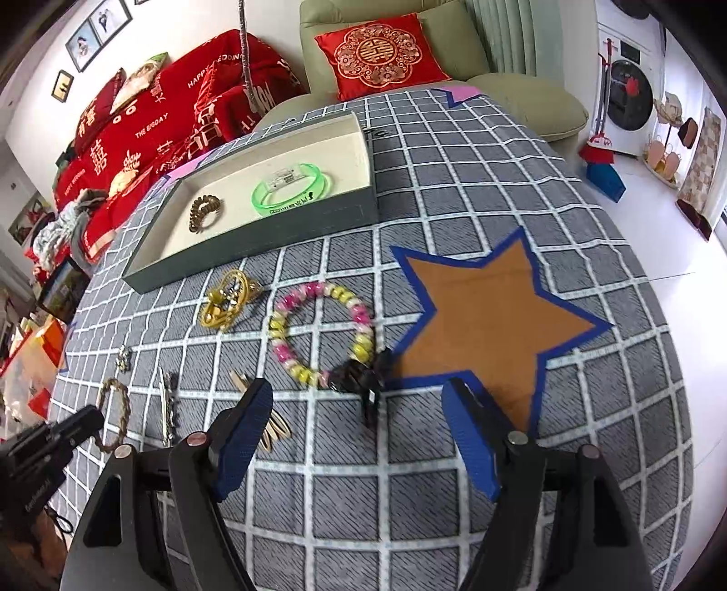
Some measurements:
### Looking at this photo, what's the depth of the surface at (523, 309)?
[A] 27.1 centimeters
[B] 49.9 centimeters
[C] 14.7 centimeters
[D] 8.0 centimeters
[C] 14.7 centimeters

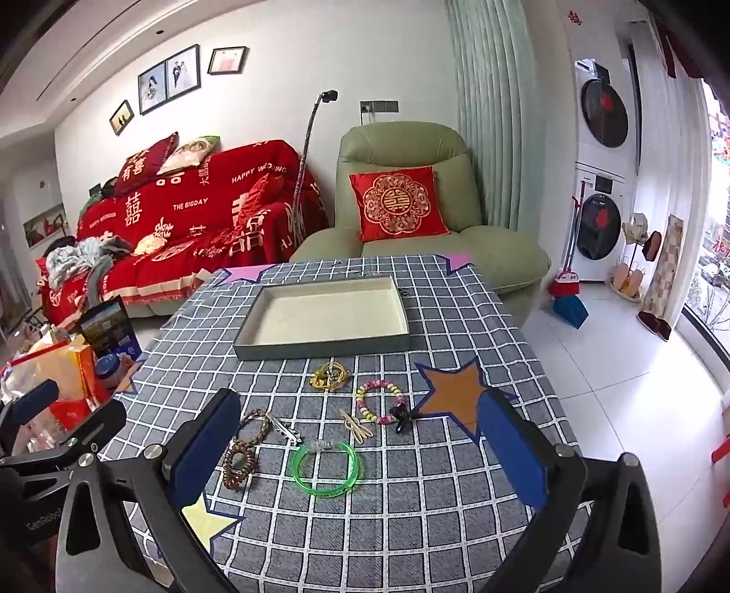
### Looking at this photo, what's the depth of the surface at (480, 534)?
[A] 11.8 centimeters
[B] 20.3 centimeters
[B] 20.3 centimeters

